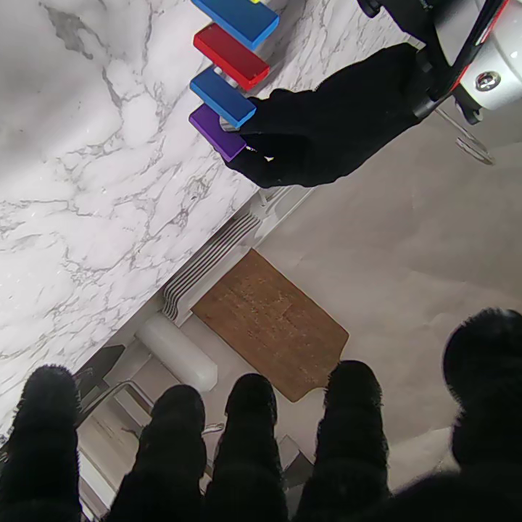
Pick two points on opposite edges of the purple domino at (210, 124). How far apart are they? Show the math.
True size ~ 4.3 cm
Edge pixels: (196, 108), (237, 154)
Apparent size = sqrt((237 - 196)**2 + (154 - 108)**2) = 62 px
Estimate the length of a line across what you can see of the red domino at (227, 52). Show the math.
True size ~ 4.5 cm
Edge pixels: (200, 30), (260, 80)
Apparent size = sqrt((260 - 200)**2 + (80 - 30)**2) = 78 px
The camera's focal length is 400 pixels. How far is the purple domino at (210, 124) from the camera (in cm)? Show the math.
Depth = focal length * true size / apparent size = 400 * 4.3 / 62 = 27.7 cm
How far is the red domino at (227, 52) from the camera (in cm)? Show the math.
Depth = focal length * true size / apparent size = 400 * 4.5 / 78 = 23.1 cm
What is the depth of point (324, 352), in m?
0.75
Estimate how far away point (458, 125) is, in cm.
84.9
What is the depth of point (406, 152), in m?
0.83
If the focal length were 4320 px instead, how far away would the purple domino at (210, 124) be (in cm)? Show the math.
Depth = focal length * true size / apparent size = 4320 * 4.3 / 62 = 299.6 cm
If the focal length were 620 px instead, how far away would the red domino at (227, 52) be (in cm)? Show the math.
Depth = focal length * true size / apparent size = 620 * 4.5 / 78 = 35.8 cm
